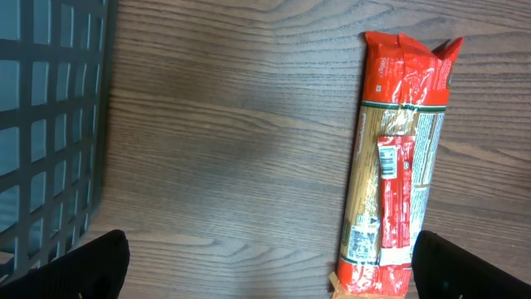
Depth-wise, along the approach, the small barcode label at pixel (x=387, y=150) lies in front of the fingers by 161 millimeters.
Horizontally, the small barcode label at pixel (x=387, y=150) is offset from the gripper to the right.
